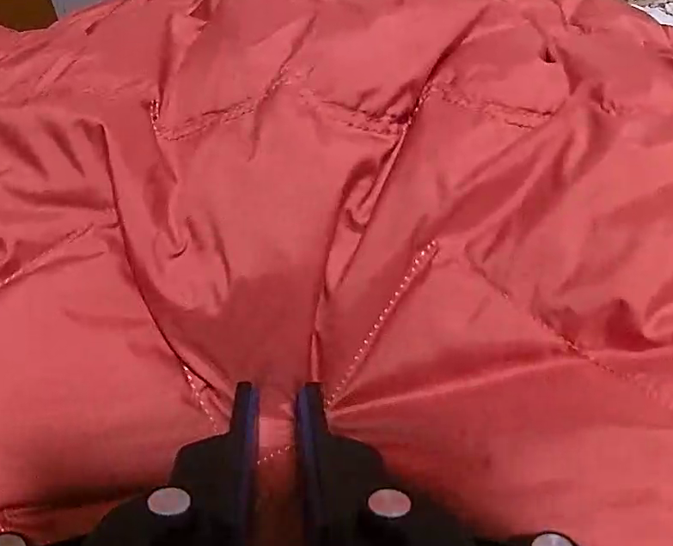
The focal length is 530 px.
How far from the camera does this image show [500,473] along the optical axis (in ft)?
0.325

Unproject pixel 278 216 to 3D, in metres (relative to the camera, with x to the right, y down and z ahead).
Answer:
(-0.014, -0.014, 0.132)

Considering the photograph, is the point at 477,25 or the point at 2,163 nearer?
the point at 2,163

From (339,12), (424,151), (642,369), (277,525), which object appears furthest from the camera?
(339,12)

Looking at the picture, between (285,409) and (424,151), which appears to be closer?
(285,409)

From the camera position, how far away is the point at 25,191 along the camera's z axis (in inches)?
5.62

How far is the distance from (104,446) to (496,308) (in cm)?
9.8

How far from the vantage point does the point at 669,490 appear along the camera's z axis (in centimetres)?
9.3

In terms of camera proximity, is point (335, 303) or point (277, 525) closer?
point (277, 525)

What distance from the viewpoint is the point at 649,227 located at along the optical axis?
0.129 meters

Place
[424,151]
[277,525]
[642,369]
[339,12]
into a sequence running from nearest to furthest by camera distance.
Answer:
[277,525] → [642,369] → [424,151] → [339,12]

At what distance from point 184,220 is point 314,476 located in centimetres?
7.7

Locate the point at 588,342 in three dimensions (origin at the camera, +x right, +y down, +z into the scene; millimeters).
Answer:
(63, 17, 119)

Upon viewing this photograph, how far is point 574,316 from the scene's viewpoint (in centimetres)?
12.1

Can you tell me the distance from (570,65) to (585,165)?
0.051m

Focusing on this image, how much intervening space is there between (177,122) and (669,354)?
0.151 metres

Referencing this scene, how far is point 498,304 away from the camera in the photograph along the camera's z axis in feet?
0.403

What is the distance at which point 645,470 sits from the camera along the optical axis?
0.096 meters

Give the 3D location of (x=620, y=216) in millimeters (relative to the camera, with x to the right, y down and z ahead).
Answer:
(80, -15, 132)

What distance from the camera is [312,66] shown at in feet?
0.494

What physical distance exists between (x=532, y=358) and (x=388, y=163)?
0.211ft

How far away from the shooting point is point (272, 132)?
140mm

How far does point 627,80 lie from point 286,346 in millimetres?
149
